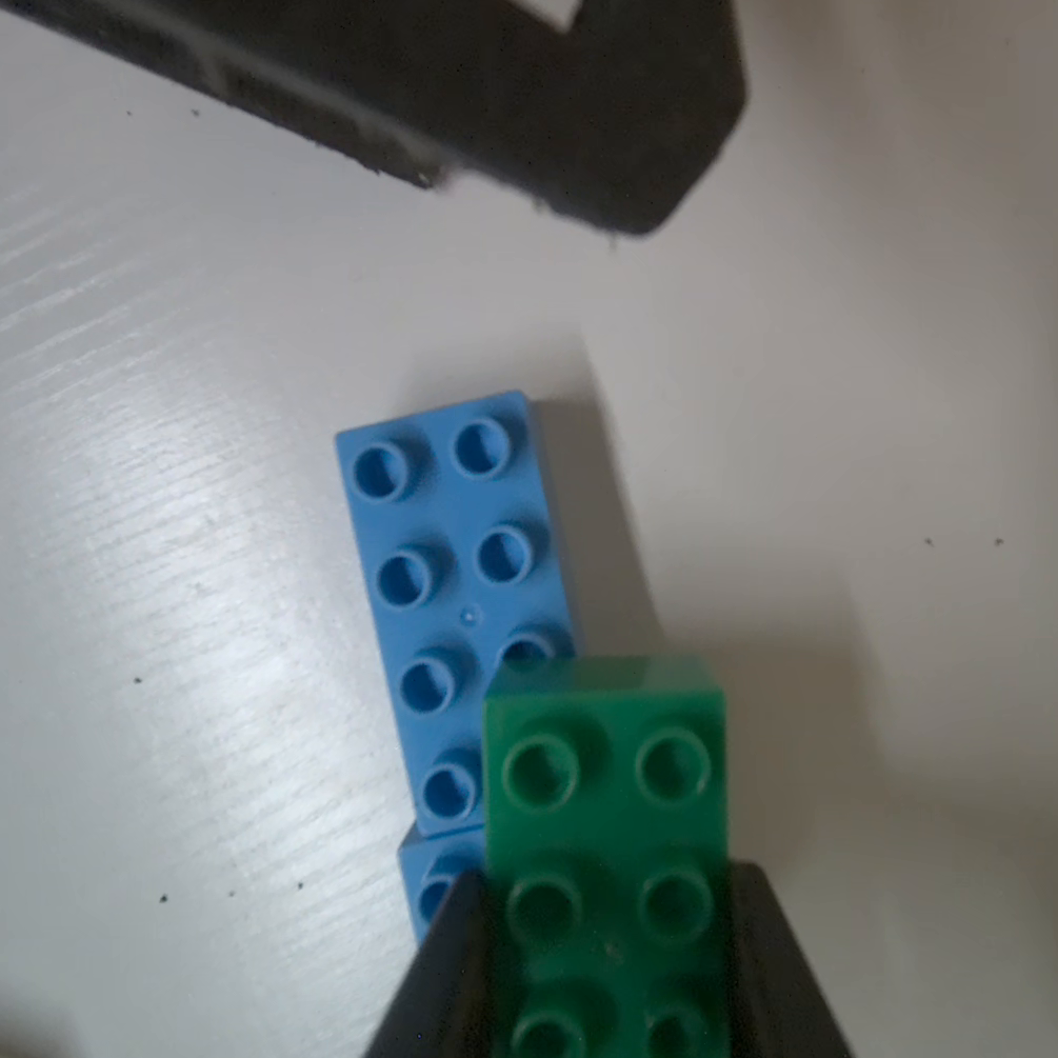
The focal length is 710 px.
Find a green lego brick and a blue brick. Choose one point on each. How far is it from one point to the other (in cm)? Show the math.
Green lego brick: at (605, 734), depth ≈ 8.3 cm
Blue brick: at (444, 484), depth ≈ 11.0 cm
Offset across the image ≈ 3.7 cm
Depth offset = 11.0 - 8.3 = 2.7 cm
Total distance = sqrt(offset across the image^2 + depth offset^2) = sqrt(3.7^2 + 2.7^2) = 4.6 cm
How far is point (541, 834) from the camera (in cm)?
8.3
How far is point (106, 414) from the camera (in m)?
0.129
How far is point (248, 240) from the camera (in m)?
0.127
